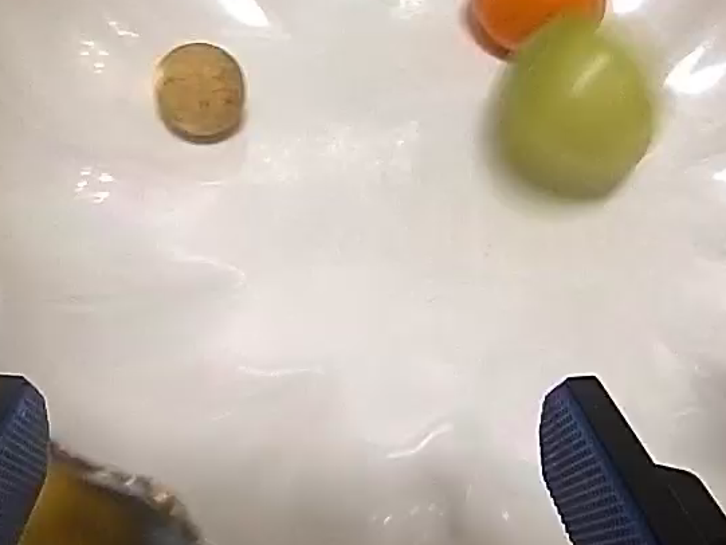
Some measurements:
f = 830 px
Moving leftward in the image from the small tan round fruit at pixel x=200, y=90, is the gripper heading away from or toward the motion-blurred green fruit at pixel x=576, y=108? away from
Seen from the camera, in which direction would pushing the motion-blurred green fruit at pixel x=576, y=108 sideways first bring it nearer to the small tan round fruit at pixel x=200, y=90: right or left? left
